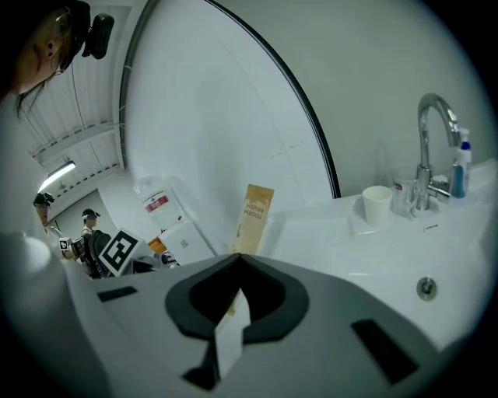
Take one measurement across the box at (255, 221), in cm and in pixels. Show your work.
True size ≈ 4.2 cm
Endpoints: (241, 217), (265, 224)
Apparent size = √((265 - 241)² + (224 - 217)²) = 25 px
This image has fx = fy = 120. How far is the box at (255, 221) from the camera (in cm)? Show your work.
Distance from the camera = focal length × true size / apparent size = 120 × 4.2 / 25 = 20.2 cm
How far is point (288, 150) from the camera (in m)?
0.34
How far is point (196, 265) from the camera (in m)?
0.08
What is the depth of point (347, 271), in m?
0.18
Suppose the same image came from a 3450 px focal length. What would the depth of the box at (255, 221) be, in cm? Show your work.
Distance from the camera = focal length × true size / apparent size = 3450 × 4.2 / 25 = 579.6 cm
